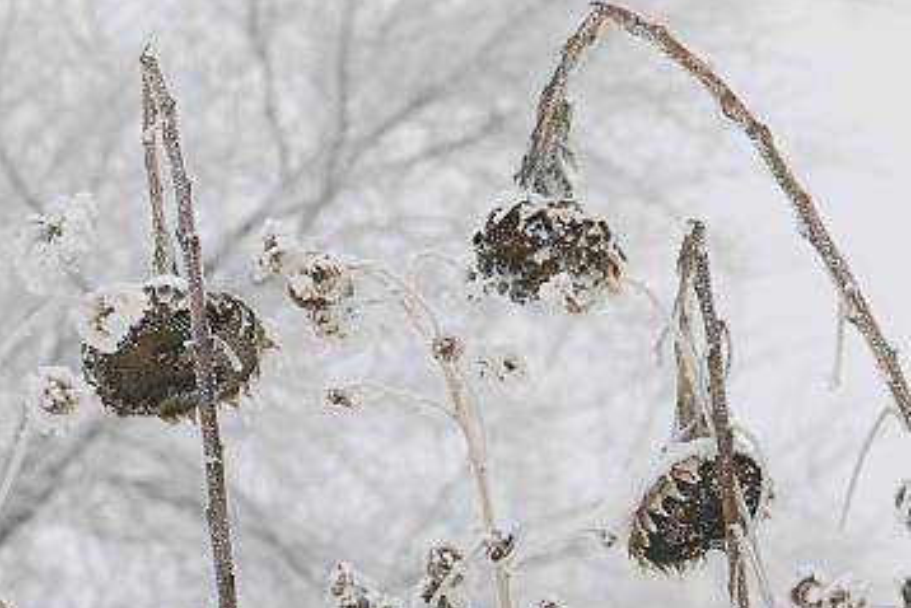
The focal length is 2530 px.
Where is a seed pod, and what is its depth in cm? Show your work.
Pixel: (171, 354)
Edge pixels: (85, 375), (265, 331)
Size in pixels = √((265 - 85)² + (375 - 331)²) = 185 px
True size ≈ 13.1 cm
Distance = focal length × true size / size in pixels = 2530 × 13.1 / 185 = 179.2 cm
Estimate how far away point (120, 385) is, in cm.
179.7
